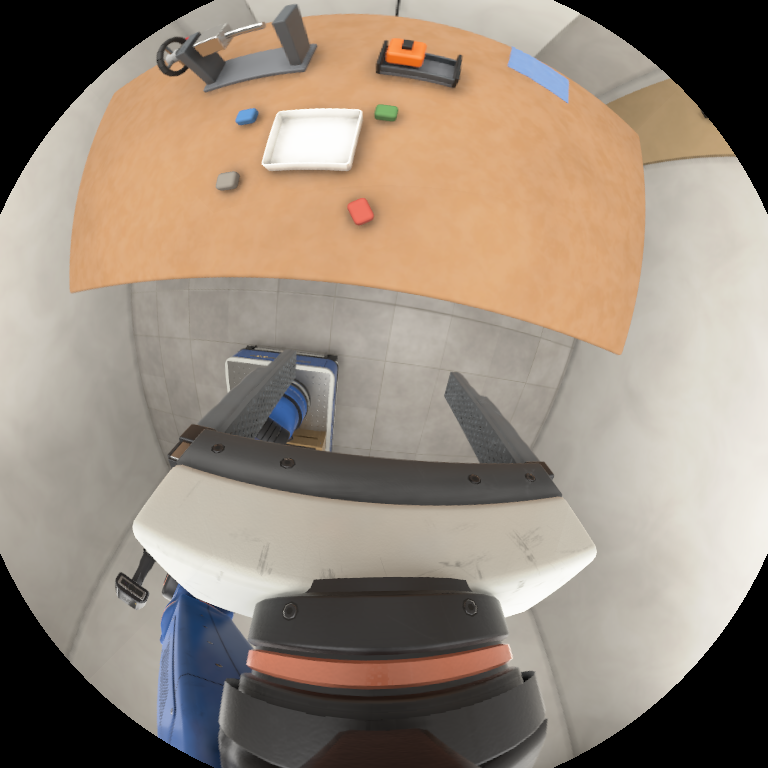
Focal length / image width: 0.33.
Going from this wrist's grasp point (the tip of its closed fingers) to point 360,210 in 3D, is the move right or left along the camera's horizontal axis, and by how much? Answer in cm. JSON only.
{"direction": "left", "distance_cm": 2.9}

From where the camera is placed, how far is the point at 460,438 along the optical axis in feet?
5.143

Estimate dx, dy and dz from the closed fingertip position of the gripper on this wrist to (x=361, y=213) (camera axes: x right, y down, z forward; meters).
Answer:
(-0.028, -0.272, 0.141)

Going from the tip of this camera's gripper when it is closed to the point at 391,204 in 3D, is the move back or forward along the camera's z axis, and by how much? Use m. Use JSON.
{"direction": "forward", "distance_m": 0.158}

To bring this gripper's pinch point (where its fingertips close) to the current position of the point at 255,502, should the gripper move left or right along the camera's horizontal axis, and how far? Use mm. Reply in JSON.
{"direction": "left", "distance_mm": 22}

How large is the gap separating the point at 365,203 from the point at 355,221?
36 millimetres

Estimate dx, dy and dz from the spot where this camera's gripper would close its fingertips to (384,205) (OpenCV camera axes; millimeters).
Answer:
(10, -303, 158)

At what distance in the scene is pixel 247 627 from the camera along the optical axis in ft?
2.653

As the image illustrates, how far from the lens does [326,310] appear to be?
1.206 meters

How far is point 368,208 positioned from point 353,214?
0.027 meters

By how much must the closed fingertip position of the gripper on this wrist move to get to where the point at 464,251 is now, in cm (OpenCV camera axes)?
(15.7, -23.4, 19.6)

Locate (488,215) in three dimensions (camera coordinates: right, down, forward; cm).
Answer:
(19.6, -31.6, 37.3)

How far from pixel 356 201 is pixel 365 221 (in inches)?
1.55

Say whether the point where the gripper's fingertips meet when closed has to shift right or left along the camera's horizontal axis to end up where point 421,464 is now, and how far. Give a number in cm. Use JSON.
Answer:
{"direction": "right", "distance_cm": 2.1}

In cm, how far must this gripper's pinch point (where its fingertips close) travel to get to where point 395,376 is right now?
116.4

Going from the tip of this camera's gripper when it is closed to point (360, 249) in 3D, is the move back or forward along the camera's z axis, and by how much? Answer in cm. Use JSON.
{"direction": "forward", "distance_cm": 19.1}

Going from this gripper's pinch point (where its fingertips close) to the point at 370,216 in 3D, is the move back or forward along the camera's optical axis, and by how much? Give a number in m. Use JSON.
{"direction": "forward", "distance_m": 0.145}

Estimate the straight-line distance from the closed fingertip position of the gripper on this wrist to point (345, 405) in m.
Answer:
1.247

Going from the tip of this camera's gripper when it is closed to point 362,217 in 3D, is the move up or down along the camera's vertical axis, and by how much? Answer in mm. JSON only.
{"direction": "up", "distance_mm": 265}

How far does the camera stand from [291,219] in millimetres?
366
